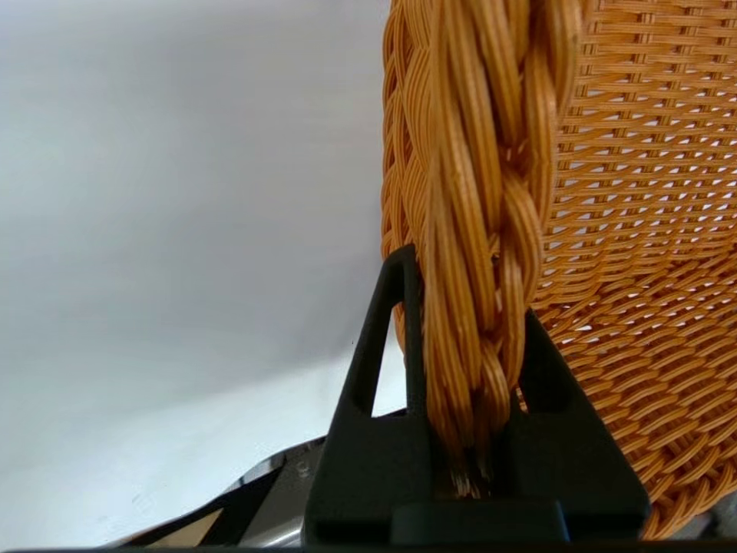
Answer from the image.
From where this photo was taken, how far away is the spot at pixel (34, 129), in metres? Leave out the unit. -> 0.180
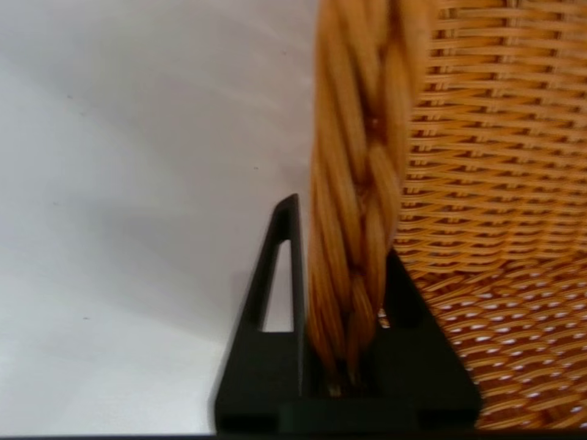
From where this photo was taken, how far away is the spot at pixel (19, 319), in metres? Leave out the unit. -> 0.157
